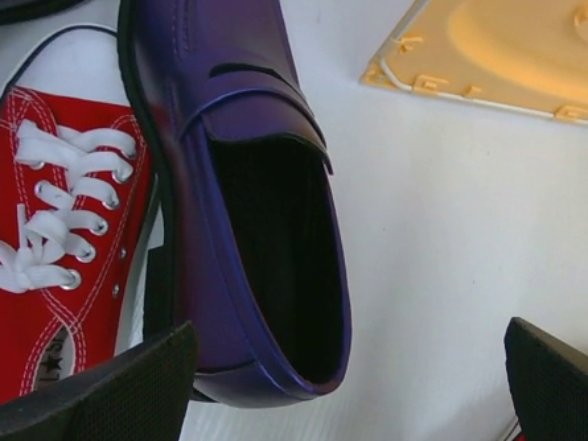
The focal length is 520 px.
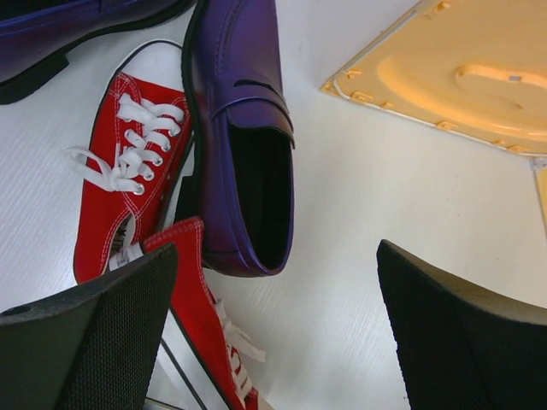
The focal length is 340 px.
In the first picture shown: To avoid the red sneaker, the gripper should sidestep right.
